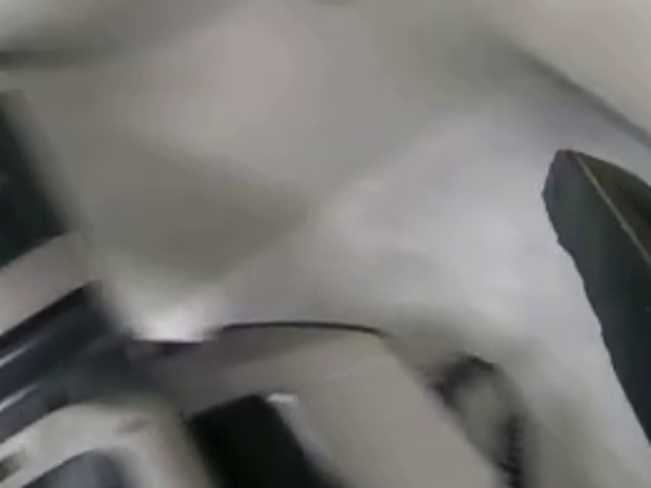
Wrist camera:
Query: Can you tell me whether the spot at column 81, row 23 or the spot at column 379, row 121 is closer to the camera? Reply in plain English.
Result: In the comparison between the spot at column 81, row 23 and the spot at column 379, row 121, the closer to the camera is the spot at column 81, row 23.
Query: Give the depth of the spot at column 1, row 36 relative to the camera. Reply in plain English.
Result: Looking through the camera, the spot at column 1, row 36 is about 27.4 in away.
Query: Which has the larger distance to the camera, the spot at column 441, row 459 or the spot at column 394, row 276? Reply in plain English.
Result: Of the pair the spot at column 441, row 459 and the spot at column 394, row 276, the one farther out is the spot at column 394, row 276.
